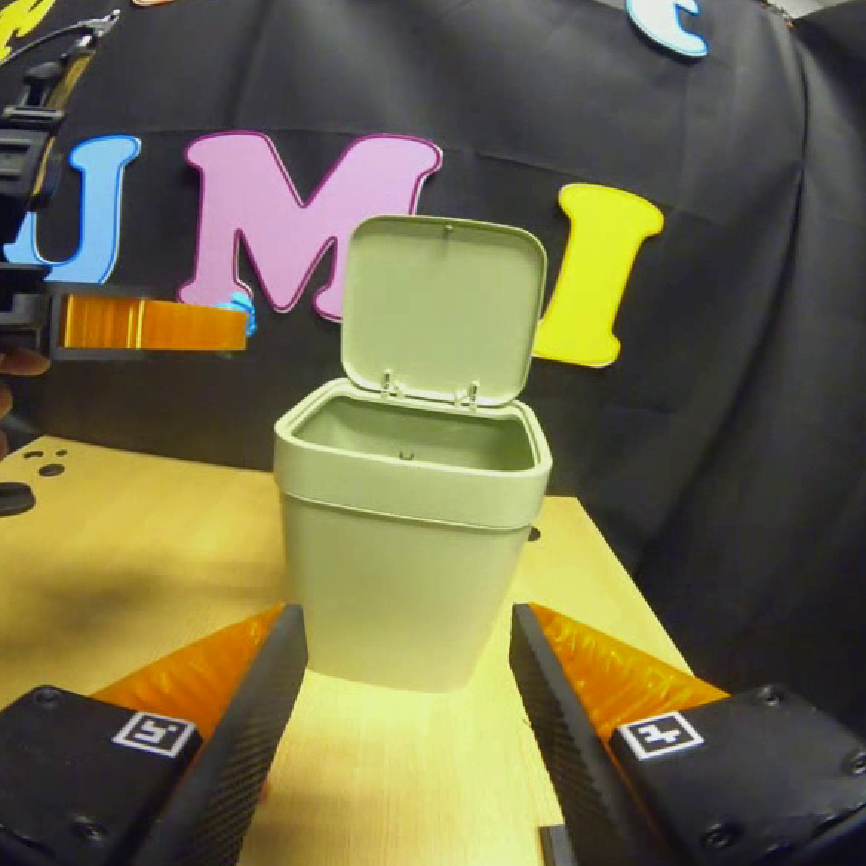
From this photo, how wide is the lid at column 445, row 276?
The lid at column 445, row 276: about 0.192 m.
What's the as-the-crow-flies distance from the lid at column 445, row 276 to the bin at column 439, row 410?
Somewhere around 0.152 m.
Report the depth value at the bin at column 439, row 410.
It's 0.483 m away.
Please tell me the depth of the lid at column 445, row 276 as seen from the camera.
Depth: 0.437 m.
